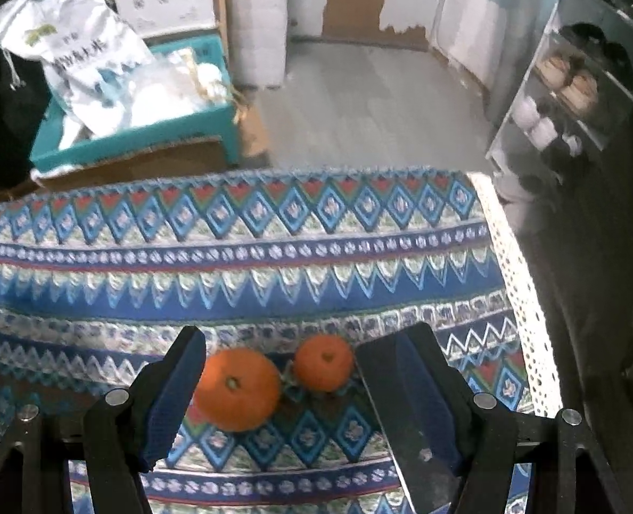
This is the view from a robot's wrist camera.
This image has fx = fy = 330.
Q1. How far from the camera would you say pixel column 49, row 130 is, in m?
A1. 0.404 m

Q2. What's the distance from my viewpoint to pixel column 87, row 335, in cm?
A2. 24.1 cm

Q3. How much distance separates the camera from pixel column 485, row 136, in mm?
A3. 1065 mm

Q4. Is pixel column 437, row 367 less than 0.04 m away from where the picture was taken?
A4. No

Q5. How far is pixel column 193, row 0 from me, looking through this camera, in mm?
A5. 471 mm

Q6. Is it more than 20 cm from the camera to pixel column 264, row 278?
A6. Yes

